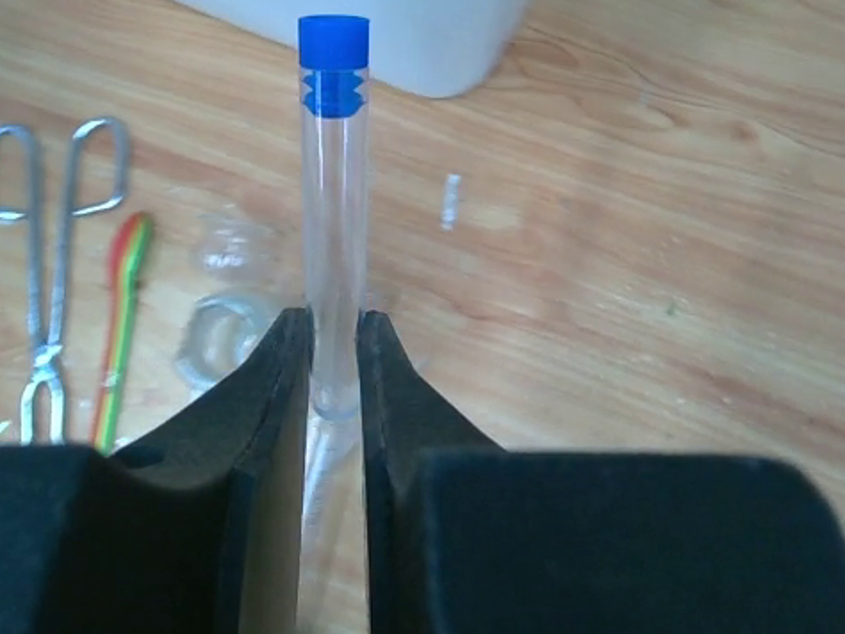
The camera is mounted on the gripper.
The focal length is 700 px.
From the lens, the blue lid at pixel 330,38 is about 11.9 cm away.
The width across the blue lid at pixel 330,38 works out to 1.2 cm.
